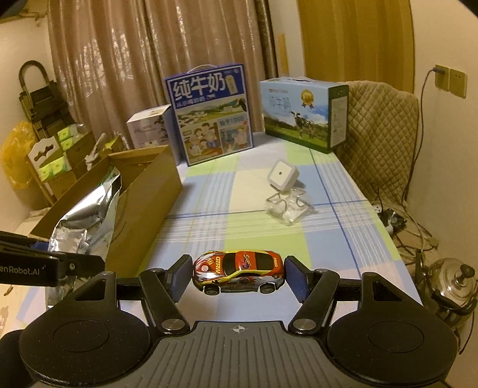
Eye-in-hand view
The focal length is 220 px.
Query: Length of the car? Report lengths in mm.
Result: 54 mm
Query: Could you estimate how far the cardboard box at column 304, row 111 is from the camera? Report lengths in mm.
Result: 599 mm
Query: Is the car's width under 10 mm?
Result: nope
